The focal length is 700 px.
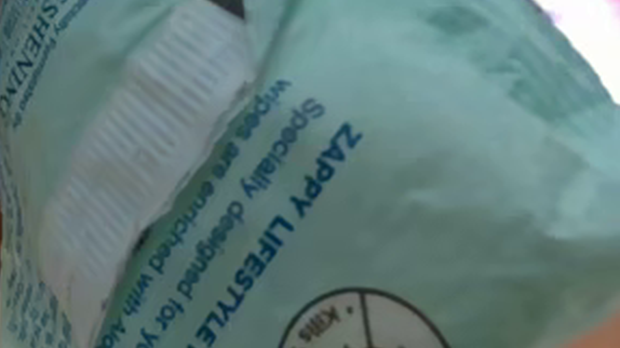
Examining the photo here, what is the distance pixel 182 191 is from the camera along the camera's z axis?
2.57 inches

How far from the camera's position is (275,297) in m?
0.06

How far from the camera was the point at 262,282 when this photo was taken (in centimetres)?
6.3

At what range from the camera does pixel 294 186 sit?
62mm

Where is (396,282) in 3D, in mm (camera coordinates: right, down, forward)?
(7, 9, 61)

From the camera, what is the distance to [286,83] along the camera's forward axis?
0.208 ft

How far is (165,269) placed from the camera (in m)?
0.07

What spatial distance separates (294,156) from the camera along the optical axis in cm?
6.2

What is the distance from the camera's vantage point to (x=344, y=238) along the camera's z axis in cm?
6.2

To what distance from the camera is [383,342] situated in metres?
0.06
